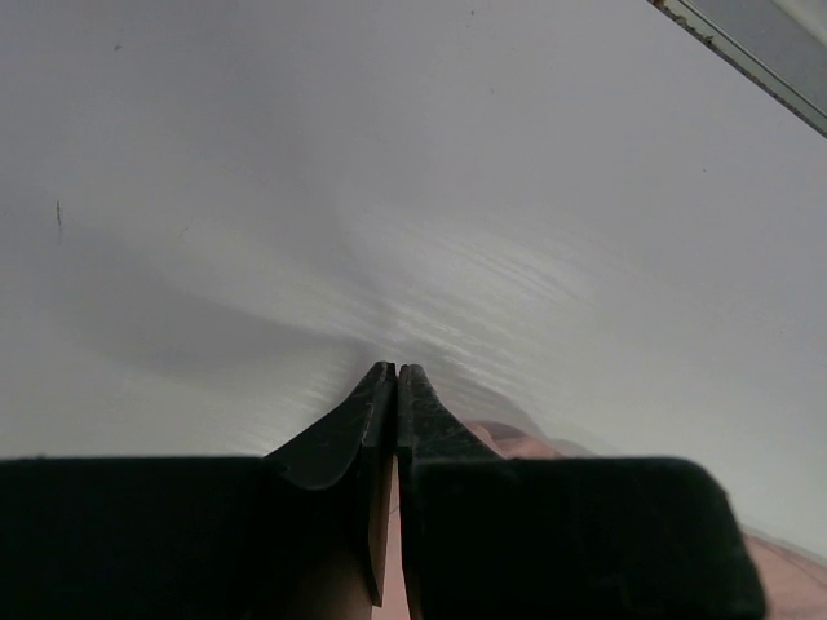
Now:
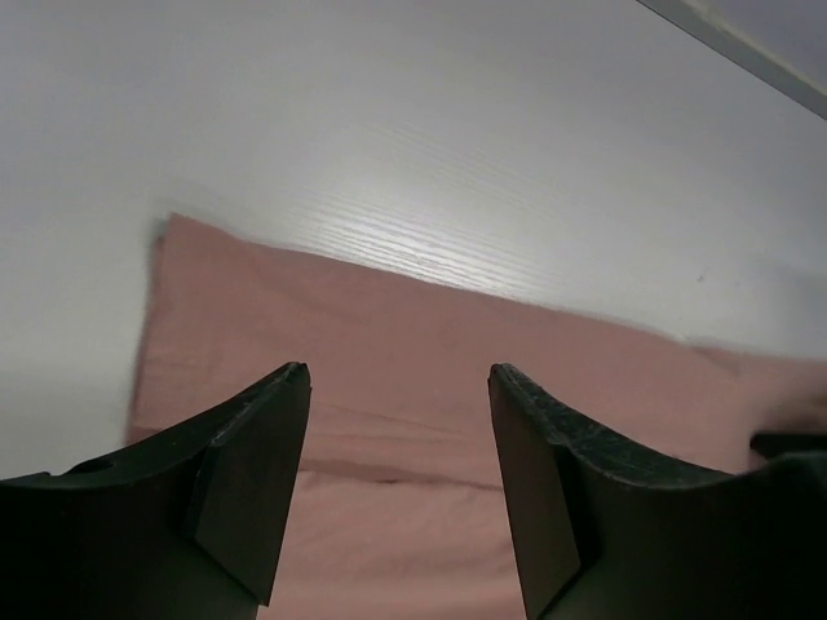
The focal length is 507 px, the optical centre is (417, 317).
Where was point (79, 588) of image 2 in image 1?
on the gripper
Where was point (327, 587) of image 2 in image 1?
out of view
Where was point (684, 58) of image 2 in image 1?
out of view
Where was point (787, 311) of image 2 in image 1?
out of view
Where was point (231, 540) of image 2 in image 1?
on the gripper
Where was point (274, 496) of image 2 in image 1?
on the gripper
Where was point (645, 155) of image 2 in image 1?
out of view
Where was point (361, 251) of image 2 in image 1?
out of view
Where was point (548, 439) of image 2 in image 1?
on the gripper
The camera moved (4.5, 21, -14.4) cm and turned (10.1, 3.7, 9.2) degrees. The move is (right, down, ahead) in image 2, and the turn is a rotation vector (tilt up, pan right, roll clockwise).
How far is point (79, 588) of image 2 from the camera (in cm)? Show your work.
In image 1: it moves with the camera, so can't triangulate
Estimated depth ≈ 5.4 cm
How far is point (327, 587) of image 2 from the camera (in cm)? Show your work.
In image 1: out of view, so can't triangulate
Estimated depth ≈ 30.4 cm
